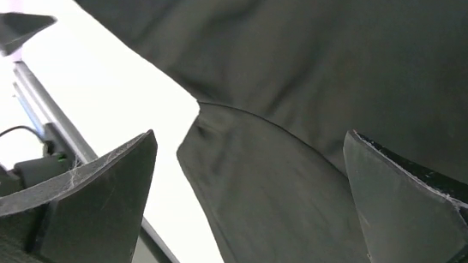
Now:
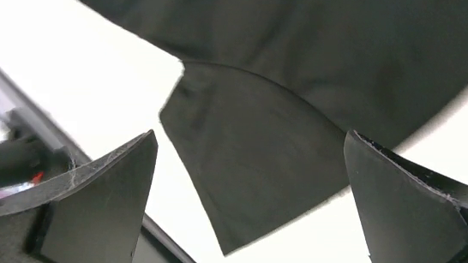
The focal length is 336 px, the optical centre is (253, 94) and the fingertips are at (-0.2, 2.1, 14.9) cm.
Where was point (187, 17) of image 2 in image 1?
[204, 53]
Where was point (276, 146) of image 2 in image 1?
[298, 208]
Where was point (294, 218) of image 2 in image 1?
out of view
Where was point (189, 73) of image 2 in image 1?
[205, 113]
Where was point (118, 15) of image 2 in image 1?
[137, 43]
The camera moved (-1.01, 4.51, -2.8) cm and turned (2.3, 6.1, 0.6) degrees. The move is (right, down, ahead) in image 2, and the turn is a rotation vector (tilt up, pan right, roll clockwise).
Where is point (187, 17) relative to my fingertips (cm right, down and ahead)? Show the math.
In image 1: (204, 53)
Lens distortion: small
With the camera's turn undone = (204, 53) rotated by (-2.3, -6.1, -0.6) degrees = (167, 67)
Disparity in y = 67 − 17 = 50 px
Pixels from centre = 67 − 94 = -27 px
Depth = (focal length × move down − pixels from centre × move ahead) ÷ disparity = (336 × 4.51 − (-27) × (-2.8)) ÷ 50 = (1515.36 − 75.6) ÷ 50 = 1439.76 ÷ 50 = 28.8 cm
Right of the camera = (x − centre x) × depth ÷ focal length = (187 − 253) × 28.8 ÷ 336 = -5.7 cm
Down from the camera = (y − centre y) × depth ÷ focal length = (17 − 94) × 28.8 ÷ 336 = -6.6 cm
Offset = (right, down, depth) − fingertips = (-5.7, -6.6, 28.8) − (-0.2, 2.1, 14.9) = (-5.5, -8.7, 13.9) cm
Would the fingertips close on that exact spot? no
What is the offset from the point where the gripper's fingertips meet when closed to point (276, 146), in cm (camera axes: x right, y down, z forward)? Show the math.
In image 1: (298, 208)
Lens distortion: small
With the camera's turn undone = (298, 208) rotated by (-2.3, -6.1, -0.6) degrees = (264, 222)
Disparity in y = 222 − 146 = 76 px
Pixels from centre = 222 − 94 = 128 px
Depth = (focal length × move down − pixels from centre × move ahead) ÷ disparity = (336 × 4.51 − 128 × (-2.8)) ÷ 76 = (1515.36 − (-358.4)) ÷ 76 = 1873.76 ÷ 76 = 24.7 cm
Right of the camera = (x − centre x) × depth ÷ focal length = (276 − 253) × 24.7 ÷ 336 = 1.7 cm
Down from the camera = (y − centre y) × depth ÷ focal length = (146 − 94) × 24.7 ÷ 336 = 3.8 cm
Offset = (right, down, depth) − fingertips = (1.7, 3.8, 24.7) − (-0.2, 2.1, 14.9) = (1.9, 1.7, 9.8) cm
Would the fingertips close on that exact spot? no
